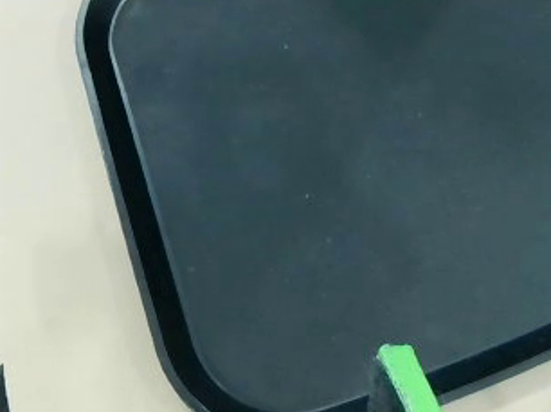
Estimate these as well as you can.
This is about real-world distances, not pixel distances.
What is the distance between the spot at pixel (442, 346) and the spot at pixel (303, 349), measured point to point? Round it.
6 centimetres or so.

Would the spot at pixel (269, 277) be more than 17 centimetres from the camera in this shot?
Yes.

Estimate the camera's range to the spot at pixel (442, 346). Round it.
I'd say 27 centimetres.

Camera-to-spot at pixel (371, 333) range? Round it.
Looks like 28 centimetres.

How far is the spot at pixel (261, 166) away from the spot at pixel (514, 80)? Round it.
It comes to 13 centimetres.

The spot at pixel (303, 349) is how far from the camera? Round it.
28 centimetres, roughly.

Camera distance of the spot at pixel (107, 333)? Round it.
The spot at pixel (107, 333) sits about 28 centimetres away.

Distance of the spot at pixel (261, 166) from the lens? Round it.
Somewhere near 30 centimetres.

